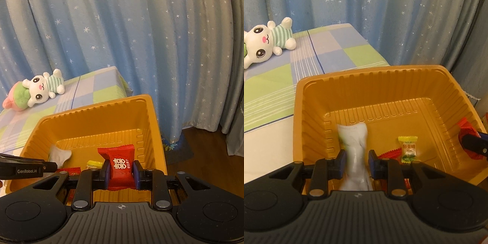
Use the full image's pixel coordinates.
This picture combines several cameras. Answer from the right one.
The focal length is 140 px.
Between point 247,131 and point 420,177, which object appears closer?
point 420,177

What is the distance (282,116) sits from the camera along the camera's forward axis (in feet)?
0.738

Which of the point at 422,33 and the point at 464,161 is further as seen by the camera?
the point at 422,33

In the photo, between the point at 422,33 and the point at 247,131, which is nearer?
the point at 247,131

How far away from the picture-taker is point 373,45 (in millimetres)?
751

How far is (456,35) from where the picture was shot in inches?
28.84

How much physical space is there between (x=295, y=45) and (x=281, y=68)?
98mm

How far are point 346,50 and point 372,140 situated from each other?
26.2 cm

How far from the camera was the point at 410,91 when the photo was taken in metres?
0.250

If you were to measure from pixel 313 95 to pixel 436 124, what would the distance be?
0.221 m

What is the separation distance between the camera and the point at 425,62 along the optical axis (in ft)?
3.268

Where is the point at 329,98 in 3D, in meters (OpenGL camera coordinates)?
(-0.059, 0.037, -0.219)

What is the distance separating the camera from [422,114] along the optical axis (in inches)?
9.82

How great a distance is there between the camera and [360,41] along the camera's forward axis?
0.378 meters

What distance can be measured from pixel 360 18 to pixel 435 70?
57.1cm

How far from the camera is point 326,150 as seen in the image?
20.2 centimetres

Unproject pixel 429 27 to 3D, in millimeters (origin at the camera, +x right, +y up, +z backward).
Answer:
(460, 658, -741)
